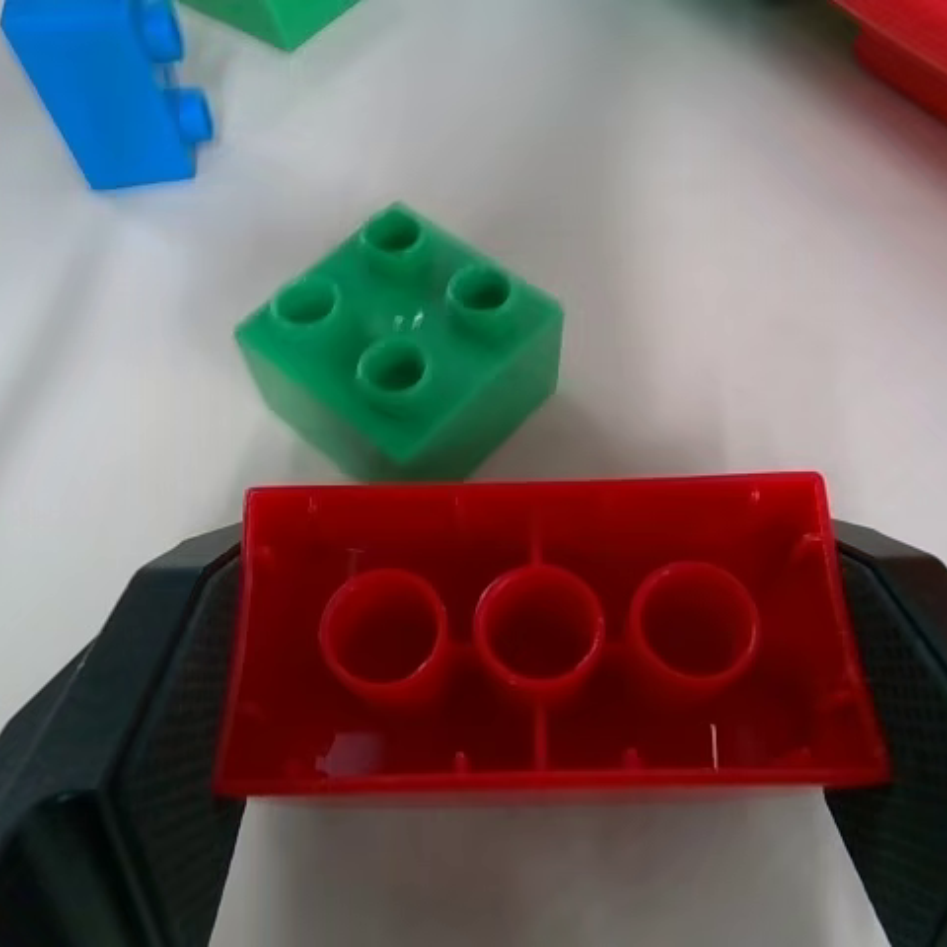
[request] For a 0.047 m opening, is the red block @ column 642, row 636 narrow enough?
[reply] yes
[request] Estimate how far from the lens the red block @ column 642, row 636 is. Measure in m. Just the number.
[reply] 0.071
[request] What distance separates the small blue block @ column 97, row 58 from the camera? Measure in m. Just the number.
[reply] 0.126
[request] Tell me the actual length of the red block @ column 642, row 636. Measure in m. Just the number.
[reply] 0.057
